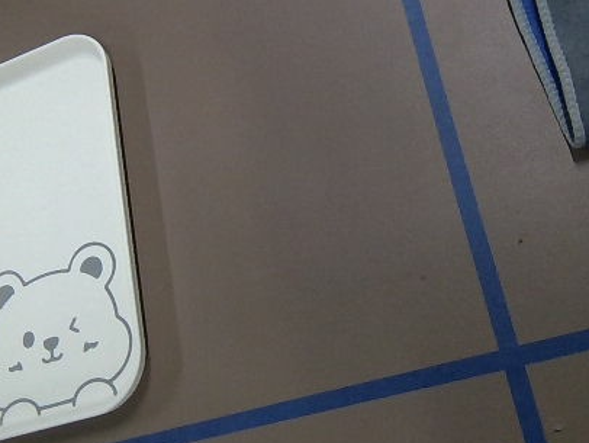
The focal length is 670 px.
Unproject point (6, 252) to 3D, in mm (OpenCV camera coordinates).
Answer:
(-197, 21, 466)

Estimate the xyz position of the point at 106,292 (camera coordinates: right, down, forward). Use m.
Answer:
(-0.119, 0.045, 0.428)

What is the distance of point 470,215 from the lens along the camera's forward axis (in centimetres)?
35.9

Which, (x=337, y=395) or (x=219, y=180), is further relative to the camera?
(x=219, y=180)

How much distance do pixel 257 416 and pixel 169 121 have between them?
0.200 m

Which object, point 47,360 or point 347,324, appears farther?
point 47,360

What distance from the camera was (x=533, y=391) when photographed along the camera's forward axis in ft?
1.069

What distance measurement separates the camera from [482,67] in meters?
0.378

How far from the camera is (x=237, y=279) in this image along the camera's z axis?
15.72 inches

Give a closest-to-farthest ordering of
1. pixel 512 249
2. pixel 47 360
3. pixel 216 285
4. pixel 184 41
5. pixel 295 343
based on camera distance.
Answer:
pixel 512 249 < pixel 295 343 < pixel 216 285 < pixel 47 360 < pixel 184 41

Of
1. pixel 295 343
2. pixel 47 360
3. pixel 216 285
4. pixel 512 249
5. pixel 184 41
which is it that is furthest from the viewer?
pixel 184 41

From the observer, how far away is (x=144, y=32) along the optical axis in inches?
18.68

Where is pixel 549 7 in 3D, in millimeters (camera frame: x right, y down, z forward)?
(138, -116, 362)

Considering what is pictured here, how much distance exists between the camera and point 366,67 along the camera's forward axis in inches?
15.94

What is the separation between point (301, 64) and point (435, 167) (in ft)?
0.369

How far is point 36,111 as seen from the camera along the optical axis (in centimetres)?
49.0

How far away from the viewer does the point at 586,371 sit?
31.9 cm

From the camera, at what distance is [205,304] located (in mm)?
403

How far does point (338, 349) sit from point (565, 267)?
0.126 meters

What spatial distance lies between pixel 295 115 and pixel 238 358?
0.150 m

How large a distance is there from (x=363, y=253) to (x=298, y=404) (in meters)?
0.091

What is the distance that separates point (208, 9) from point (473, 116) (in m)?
0.200

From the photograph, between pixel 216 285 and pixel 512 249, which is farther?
pixel 216 285
